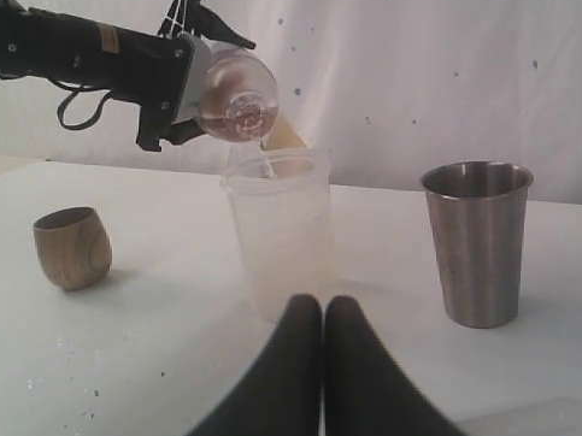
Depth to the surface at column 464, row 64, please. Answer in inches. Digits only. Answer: 29.6
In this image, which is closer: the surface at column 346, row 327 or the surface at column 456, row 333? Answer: surface at column 346, row 327
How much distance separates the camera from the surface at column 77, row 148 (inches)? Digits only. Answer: 51.3
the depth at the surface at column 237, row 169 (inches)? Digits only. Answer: 21.6
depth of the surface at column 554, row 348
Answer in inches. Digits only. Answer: 18.1
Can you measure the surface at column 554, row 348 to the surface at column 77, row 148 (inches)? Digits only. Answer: 43.5
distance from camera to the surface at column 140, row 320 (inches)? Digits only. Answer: 24.1
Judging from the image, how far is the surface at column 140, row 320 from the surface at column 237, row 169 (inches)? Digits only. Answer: 7.6
